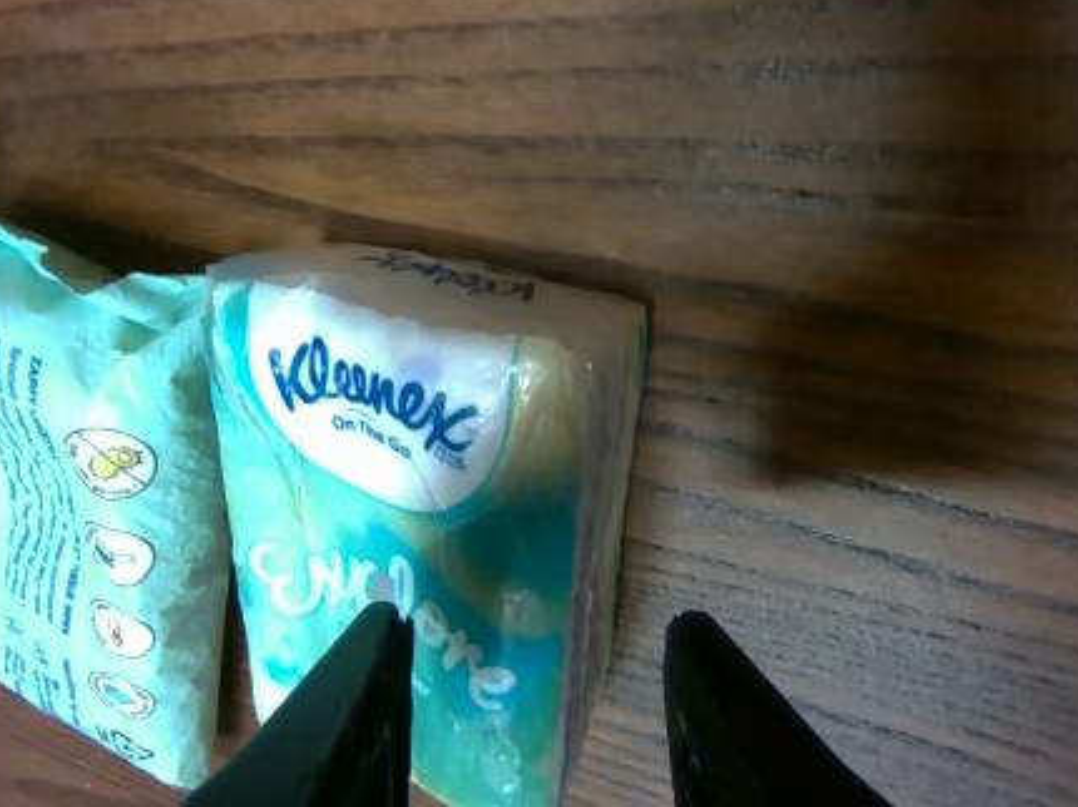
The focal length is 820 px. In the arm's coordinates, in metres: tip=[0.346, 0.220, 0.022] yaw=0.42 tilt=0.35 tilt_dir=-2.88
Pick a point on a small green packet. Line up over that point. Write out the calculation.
Small green packet: pixel (23, 357)
Where the gripper would land: (574, 628)
Offset right in the image ≈ -0.079 m
Offset up in the image ≈ 0.025 m
Image right, in the arm's axes = (cos(yaw), sin(yaw)) = (cos(0.42), sin(0.42)) = (0.913, 0.408)
Image up, in the arm's axes = (-sin(yaw), cos(yaw)) = (-0.408, 0.913)
Move = offset right · image right + offset up · image up = -0.079 · (0.913, 0.408) + 0.025 · (-0.408, 0.913) = (-0.082, -0.009) m
Target = tip + move = (0.346, 0.220) + (-0.082, -0.009) = (0.264, 0.211) m
Distance to move = √((-0.082)² + (-0.009)²) = 0.082 m
Lined up before the move (within 0.02 m)? 0.082 ≥ 0.02, so no
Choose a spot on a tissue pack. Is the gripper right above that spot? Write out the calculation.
Tissue pack: pixel (429, 379)
Where the gripper would land: (574, 628)
Offset right in the image ≈ -0.017 m
Offset up in the image ≈ 0.032 m
Image right, in the arm's axes = (cos(yaw), sin(yaw)) = (cos(0.42), sin(0.42)) = (0.913, 0.408)
Image up, in the arm's axes = (-sin(yaw), cos(yaw)) = (-0.408, 0.913)
Move = offset right · image right + offset up · image up = -0.017 · (0.913, 0.408) + 0.032 · (-0.408, 0.913) = (-0.029, 0.022) m
Target = tip + move = (0.346, 0.220) + (-0.029, 0.022) = (0.317, 0.242) m
Distance to move = √((-0.029)² + 0.022²) = 0.036 m
Lined up (within 0.02 m)? 0.036 ≥ 0.02, so no
